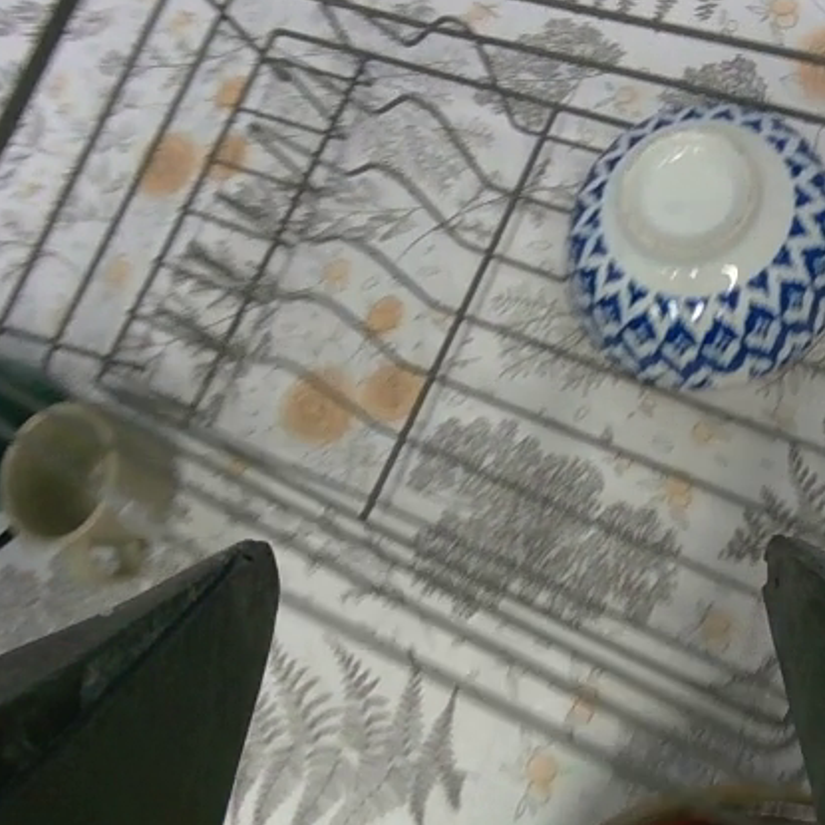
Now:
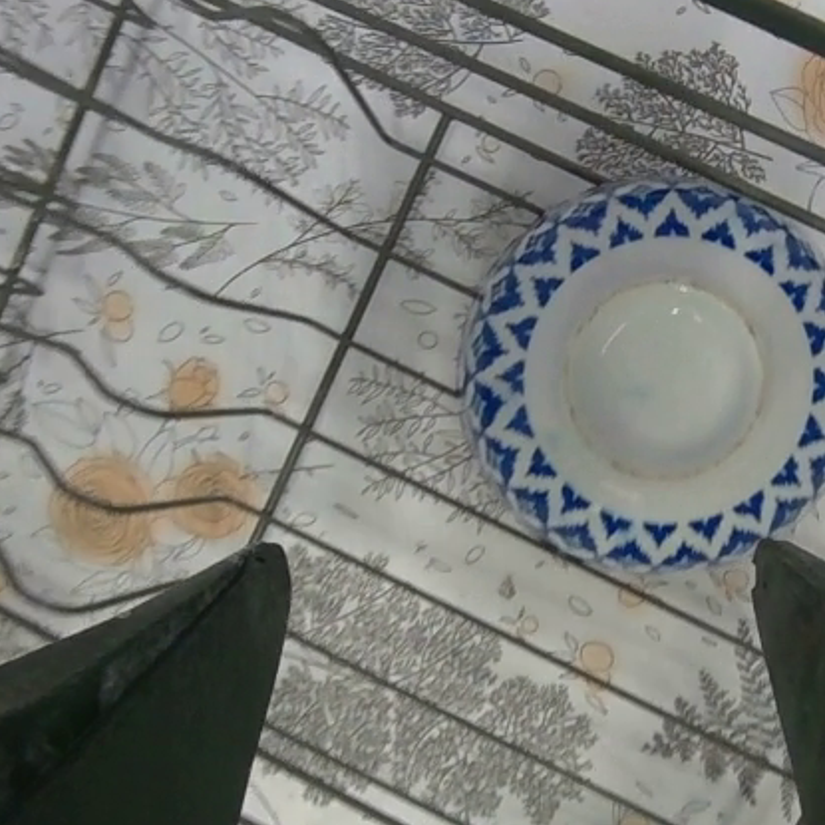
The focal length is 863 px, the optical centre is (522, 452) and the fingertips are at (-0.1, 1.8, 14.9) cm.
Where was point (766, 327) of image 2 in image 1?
[749, 147]
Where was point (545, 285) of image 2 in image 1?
[611, 162]
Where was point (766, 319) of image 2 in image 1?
[753, 151]
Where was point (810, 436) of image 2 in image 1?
[796, 231]
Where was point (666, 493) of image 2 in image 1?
[695, 270]
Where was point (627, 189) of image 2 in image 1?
[666, 108]
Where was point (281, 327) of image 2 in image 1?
[446, 269]
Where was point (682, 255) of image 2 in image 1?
[696, 125]
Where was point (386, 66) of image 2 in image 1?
[521, 88]
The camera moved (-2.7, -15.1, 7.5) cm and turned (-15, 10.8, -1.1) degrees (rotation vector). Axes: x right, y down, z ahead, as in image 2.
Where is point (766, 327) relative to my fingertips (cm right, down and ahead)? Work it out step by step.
Same point in image 1: (749, 147)
Lens distortion: small
Corrected for the turn = (749, 147) rotated by (15, -10.8, 1.1) degrees = (608, -120)
Disparity in y = -120 - 327 = -447 px
Pixels from centre = -120 - 452 = -572 px
Depth = (focal length × move down - pixels from centre × move ahead) / disparity = (863 × (-15.1) - (-572) × 7.5) / (-447) = (-13031.3 - (-4290)) / (-447) = -8741.3 / (-447) = 19.6 cm
Right of the camera = (x - centre x) × depth / focal length = (766 - 522) × 19.6 / 863 = 5.5 cm
Down from the camera = (y - centre y) × depth / focal length = (327 - 452) × 19.6 / 863 = -2.8 cm
Offset = (right, down, depth) - fingertips = (5.5, -2.8, 19.6) - (-0.1, 1.8, 14.9) = (5.6, -4.6, 4.7) cm
If I closed now, would that point be between the fingertips? no
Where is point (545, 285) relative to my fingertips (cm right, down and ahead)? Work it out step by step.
Same point in image 1: (611, 162)
Lens distortion: small
Corrected for the turn = (611, 162) rotated by (15, -10.8, 1.1) degrees = (457, -120)
Disparity in y = -120 - 285 = -405 px
Pixels from centre = -120 - 452 = -572 px
Depth = (focal length × move down - pixels from centre × move ahead) / disparity = (863 × (-15.1) - (-572) × 7.5) / (-405) = (-13031.3 - (-4290)) / (-405) = -8741.3 / (-405) = 21.6 cm
Right of the camera = (x - centre x) × depth / focal length = (545 - 522) × 21.6 / 863 = 0.6 cm
Down from the camera = (y - centre y) × depth / focal length = (285 - 452) × 21.6 / 863 = -4.2 cm
Offset = (right, down, depth) - fingertips = (0.6, -4.2, 21.6) - (-0.1, 1.8, 14.9) = (0.7, -6.0, 6.7) cm
If I closed now, would that point be between the fingertips? no
